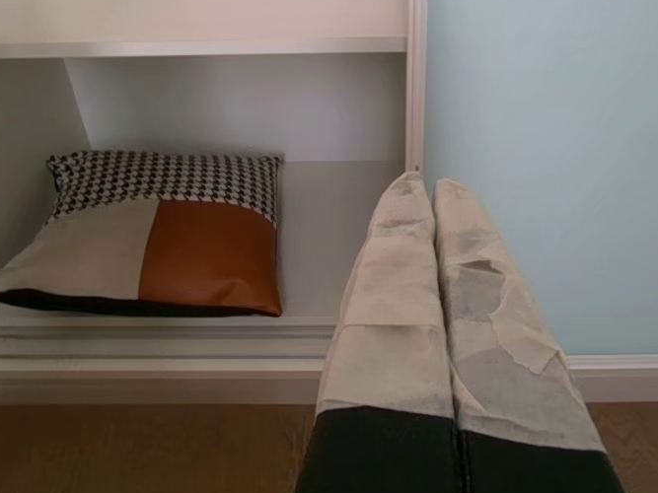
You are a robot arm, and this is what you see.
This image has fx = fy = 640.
Could you estimate how far the brown wood-grain floor seen at x=31, y=476 is from the camera in inches? A rough figure will do.
approximately 36 inches
Quick check: how far is the brown wood-grain floor seen at x=31, y=476 from pixel x=258, y=492 in inches? A rough figure will do.
approximately 13 inches
What's the camera's distance to pixel x=511, y=110 in inches? A rough figure will do.
approximately 27 inches
What's the 3D distance pixel x=102, y=305 to pixel x=77, y=121 in inches? A rough figure will do.
approximately 20 inches
If I'm looking through this camera, how far away is pixel x=192, y=134 in inches? A rough figure will do.
approximately 53 inches
Pixel x=77, y=121 — depth in inches? A rough figure will do.
approximately 52 inches
